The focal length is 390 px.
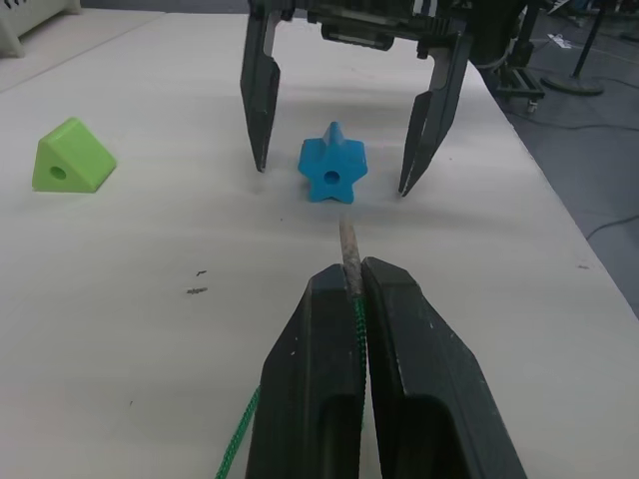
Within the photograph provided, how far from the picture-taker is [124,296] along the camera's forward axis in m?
0.15

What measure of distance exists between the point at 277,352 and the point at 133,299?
0.10m

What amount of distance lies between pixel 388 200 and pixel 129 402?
0.462ft

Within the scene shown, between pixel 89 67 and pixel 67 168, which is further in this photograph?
pixel 89 67

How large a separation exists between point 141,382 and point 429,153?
149 mm

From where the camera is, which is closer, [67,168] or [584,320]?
[584,320]

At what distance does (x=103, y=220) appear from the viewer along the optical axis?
0.18m

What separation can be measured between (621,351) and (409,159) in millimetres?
111

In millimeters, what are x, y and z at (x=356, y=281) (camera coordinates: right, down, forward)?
(8, 10, 90)

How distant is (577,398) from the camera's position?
11.9 cm

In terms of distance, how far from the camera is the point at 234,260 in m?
0.16

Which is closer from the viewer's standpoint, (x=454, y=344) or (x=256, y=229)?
(x=454, y=344)

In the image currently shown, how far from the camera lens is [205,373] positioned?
0.402 ft

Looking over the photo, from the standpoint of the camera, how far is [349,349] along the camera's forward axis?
2.56 inches

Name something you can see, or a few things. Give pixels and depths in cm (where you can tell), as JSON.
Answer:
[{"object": "lace", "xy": [237, 438]}, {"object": "lime green block", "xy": [69, 156], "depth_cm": 19.0}, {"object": "blue block", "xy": [331, 177], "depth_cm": 19.2}]

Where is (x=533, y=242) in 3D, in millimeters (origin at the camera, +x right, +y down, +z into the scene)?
(96, 2, 177)

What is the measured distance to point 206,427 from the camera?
10.9 centimetres

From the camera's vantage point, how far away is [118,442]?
106 millimetres
